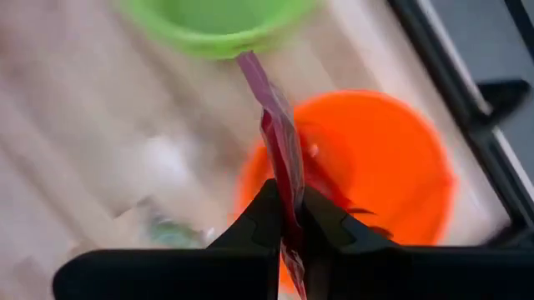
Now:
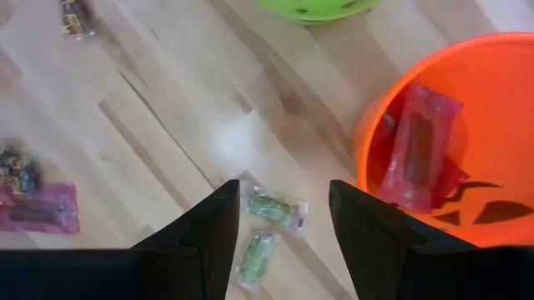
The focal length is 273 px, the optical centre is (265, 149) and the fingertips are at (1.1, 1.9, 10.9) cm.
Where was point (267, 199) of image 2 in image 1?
[170, 225]
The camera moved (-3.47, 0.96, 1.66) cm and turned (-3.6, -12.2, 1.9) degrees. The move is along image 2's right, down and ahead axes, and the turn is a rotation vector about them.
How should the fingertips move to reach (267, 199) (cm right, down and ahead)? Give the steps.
Same point in image 1: (170, 225)
Lens distortion: small
Corrected for the turn = (170, 225) rotated by (3.6, 12.2, -1.9) degrees = (235, 206)
Disparity in x = 235 - 267 = -32 px
Pixels from centre = 235 - 265 = -30 px
Depth = (focal length * move right - pixels from centre * move ahead) / disparity = (273 * (-3.47) - (-30) * 1.66) / (-32) = (-947.31 - (-49.8)) / (-32) = -897.51 / (-32) = 28.0 cm
Right of the camera = (x - centre x) * depth / focal length = (267 - 265) * 28.0 / 273 = 0.2 cm
Down from the camera = (y - centre y) * depth / focal length = (199 - 149) * 28.0 / 273 = 5.1 cm
From the fingertips = (right, down, depth) - fingertips = (0.2, 5.1, 28.0) - (1.1, 1.9, 10.9) = (-0.9, 3.2, 17.1) cm
Would the fingertips close on that exact spot? no
